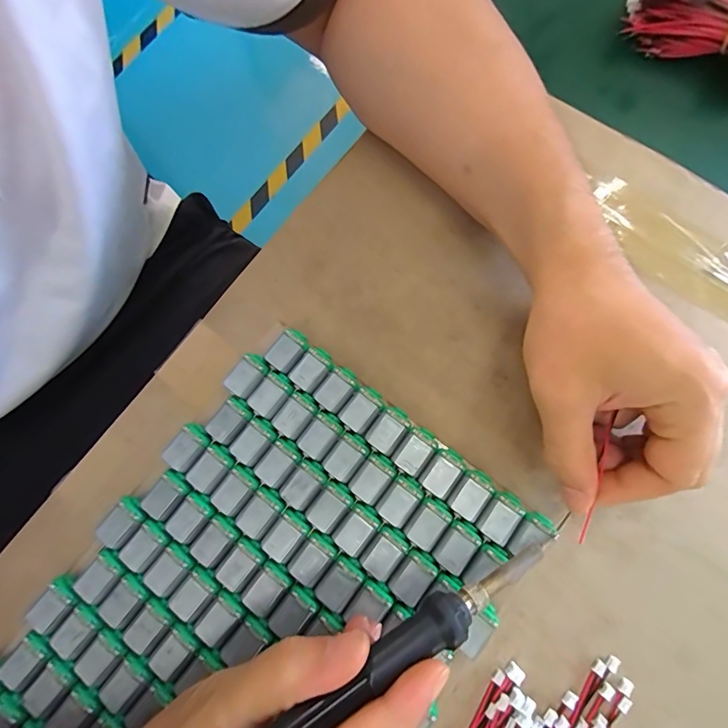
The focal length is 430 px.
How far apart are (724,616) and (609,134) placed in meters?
0.301

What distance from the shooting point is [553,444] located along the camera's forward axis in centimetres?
20.7

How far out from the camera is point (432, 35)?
0.237 m

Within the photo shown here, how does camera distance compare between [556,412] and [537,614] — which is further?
[537,614]

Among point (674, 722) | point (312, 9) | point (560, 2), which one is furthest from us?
point (560, 2)

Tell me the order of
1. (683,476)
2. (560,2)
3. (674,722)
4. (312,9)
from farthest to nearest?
(560,2) → (312,9) → (674,722) → (683,476)

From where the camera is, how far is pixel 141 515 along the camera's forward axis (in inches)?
9.65

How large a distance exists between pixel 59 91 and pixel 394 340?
21.4 cm

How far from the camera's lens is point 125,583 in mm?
236

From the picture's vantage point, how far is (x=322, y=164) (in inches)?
46.66

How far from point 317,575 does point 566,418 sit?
0.152 m

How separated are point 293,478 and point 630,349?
18.0cm

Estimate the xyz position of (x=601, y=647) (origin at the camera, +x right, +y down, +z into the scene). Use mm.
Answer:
(128, 152, 233)

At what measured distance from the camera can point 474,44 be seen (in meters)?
0.232

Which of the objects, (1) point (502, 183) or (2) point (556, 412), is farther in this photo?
(1) point (502, 183)

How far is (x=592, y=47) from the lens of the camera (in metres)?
0.313

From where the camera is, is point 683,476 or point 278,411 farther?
point 278,411

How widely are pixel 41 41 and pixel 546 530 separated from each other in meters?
0.336

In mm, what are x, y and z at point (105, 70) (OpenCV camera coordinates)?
(-144, -164, 242)

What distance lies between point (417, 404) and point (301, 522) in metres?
0.096

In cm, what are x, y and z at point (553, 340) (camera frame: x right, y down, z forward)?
(9.0, -1.1, 20.4)

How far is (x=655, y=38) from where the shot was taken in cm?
30.2

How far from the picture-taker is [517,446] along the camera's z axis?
0.852 ft
